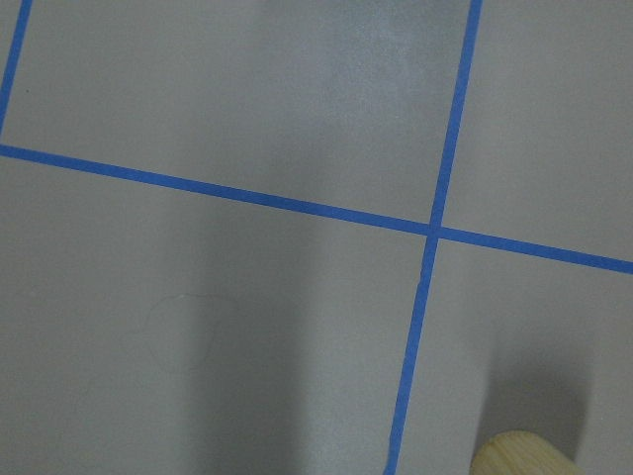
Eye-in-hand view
Input: How far back from the lens is point 284,22? Roughly is fine.
Output: About 16 inches.
Input: what is distance of point 585,49 to the camera
Roughly is fine.
Output: The camera is 15 inches from point 585,49.
Input: What's the depth to point 210,301? Roughly is fine.
Output: It's roughly 16 inches from the lens.
Input: Could you estimate how far point 553,429 is from the camera? Roughly is fine.
Output: About 15 inches.
Input: How much distance lies between point 429,53 and point 553,429, point to point? Roughly is fine.
Output: It comes to 13 inches.
Input: Estimate how far from the lens point 429,53 is. Roughly is fine.
Output: Roughly 16 inches from the viewpoint.
